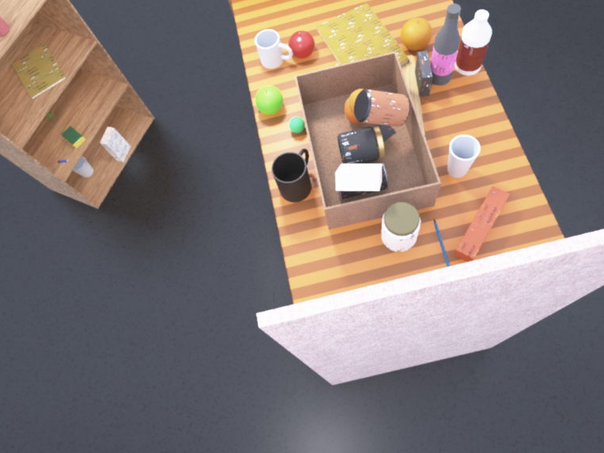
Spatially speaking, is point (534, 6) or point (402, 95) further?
point (534, 6)

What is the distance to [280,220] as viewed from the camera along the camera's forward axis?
1165mm

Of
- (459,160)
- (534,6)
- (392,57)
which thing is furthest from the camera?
(534,6)

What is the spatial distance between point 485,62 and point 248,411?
2022 mm

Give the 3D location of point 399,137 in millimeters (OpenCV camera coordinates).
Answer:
(250, -231, 1203)

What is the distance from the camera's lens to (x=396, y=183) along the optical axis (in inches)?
45.51

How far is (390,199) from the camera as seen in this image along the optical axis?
1041mm

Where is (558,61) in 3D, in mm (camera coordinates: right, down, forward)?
(1280, -823, 2325)

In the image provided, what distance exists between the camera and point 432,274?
64.3 centimetres

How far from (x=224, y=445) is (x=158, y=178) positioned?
4.258ft

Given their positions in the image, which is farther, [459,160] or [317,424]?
[317,424]

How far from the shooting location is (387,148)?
1196mm

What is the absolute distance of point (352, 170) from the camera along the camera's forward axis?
3.327 feet

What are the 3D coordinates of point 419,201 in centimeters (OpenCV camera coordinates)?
(27.3, -5.8, 108.3)

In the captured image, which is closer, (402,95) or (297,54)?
(402,95)

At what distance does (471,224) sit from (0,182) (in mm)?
2483

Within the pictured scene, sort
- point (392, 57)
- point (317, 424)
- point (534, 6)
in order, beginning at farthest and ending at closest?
point (534, 6) → point (317, 424) → point (392, 57)

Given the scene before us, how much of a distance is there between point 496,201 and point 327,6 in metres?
0.78

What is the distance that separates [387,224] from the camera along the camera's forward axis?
100.3 cm

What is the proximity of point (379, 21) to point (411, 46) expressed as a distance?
0.14 meters

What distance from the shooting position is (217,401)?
1.94 metres

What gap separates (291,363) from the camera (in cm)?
196.0

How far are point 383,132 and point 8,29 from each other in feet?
4.65
